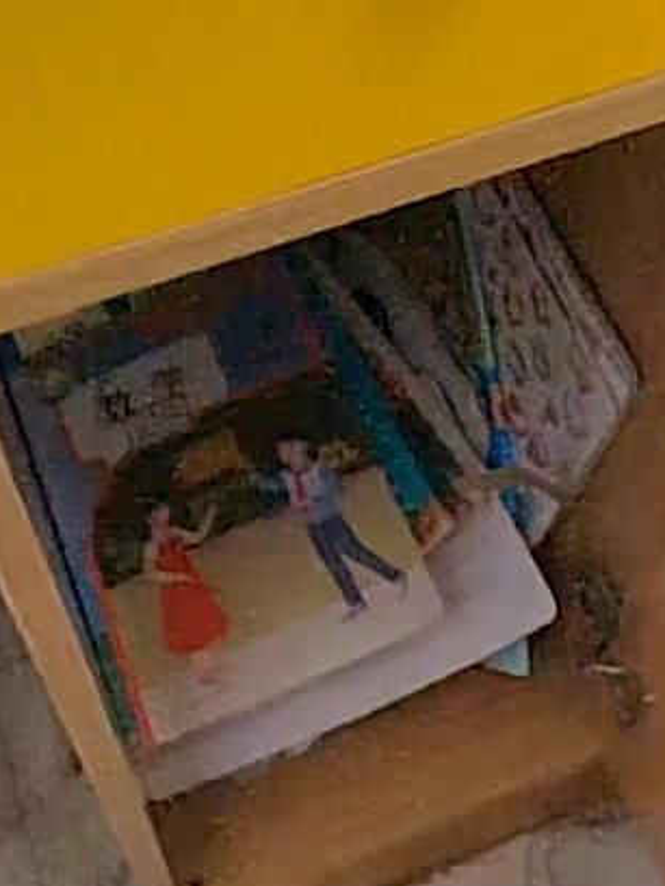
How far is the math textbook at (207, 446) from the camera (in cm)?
71.4
